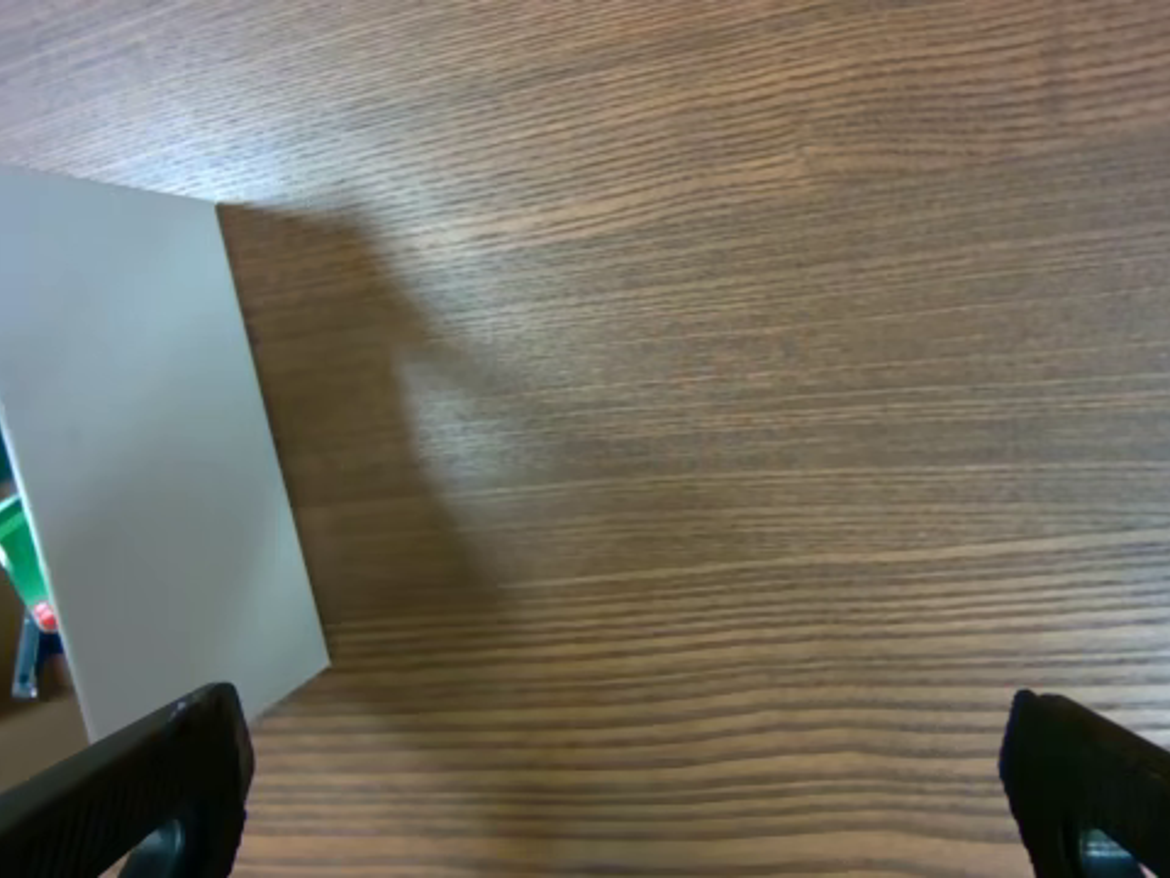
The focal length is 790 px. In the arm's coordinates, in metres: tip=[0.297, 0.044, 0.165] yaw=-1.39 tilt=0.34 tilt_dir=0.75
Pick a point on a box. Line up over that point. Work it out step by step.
Box: at (93, 269)
Where the gripper would land: (749, 466)
Error right in the image ≈ -0.196 m
Error up in the image ≈ 0.064 m
Image right, in the arm's axes = (cos(yaw), sin(yaw)) = (cos(-1.39), sin(-1.39)) = (0.180, -0.984)
Image up, in the arm's axes = (-sin(yaw), cos(yaw)) = (0.984, 0.180)
Move = error right × image right + error up × image up = -0.196 × (0.180, -0.984) + 0.064 × (0.984, 0.180) = (0.028, 0.204) m
Target = tip + move = (0.297, 0.044) + (0.028, 0.204) = (0.325, 0.248) m
Length of the move = √(0.028² + 0.204²) = 0.206 m
Already lined up (within 0.02 m)? 0.206 ≥ 0.02, so no
